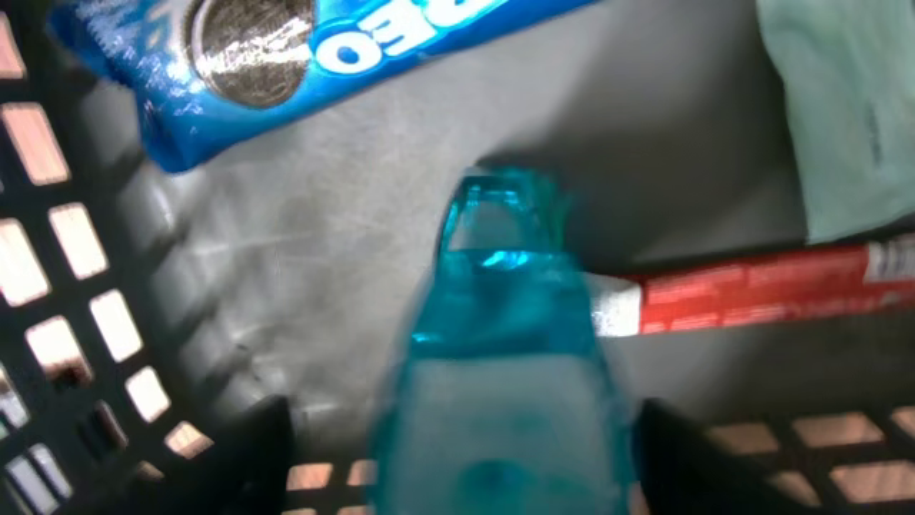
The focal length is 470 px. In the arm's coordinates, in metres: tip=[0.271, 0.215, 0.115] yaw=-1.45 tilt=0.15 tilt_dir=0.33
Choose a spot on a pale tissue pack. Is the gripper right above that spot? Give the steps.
Pale tissue pack: pixel (839, 42)
Where the gripper would land: (467, 267)
Gap right in the picture ≈ 0.111 m
Gap up in the picture ≈ 0.082 m
Picture right, in the arm's axes = (cos(yaw), sin(yaw)) = (cos(-1.45), sin(-1.45)) = (0.121, -0.993)
Picture up, in the arm's axes = (-sin(yaw), cos(yaw)) = (0.993, 0.121)
Move = gap right × picture right + gap up × picture up = 0.111 × (0.121, -0.993) + 0.082 × (0.993, 0.121) = (0.095, -0.100) m
New position = tip + move = (0.271, 0.215) + (0.095, -0.100) = (0.366, 0.115) m
Length of the move = √(0.095² + (-0.100)²) = 0.138 m
Lined up (within 0.02 m)? 0.138 ≥ 0.02, so no
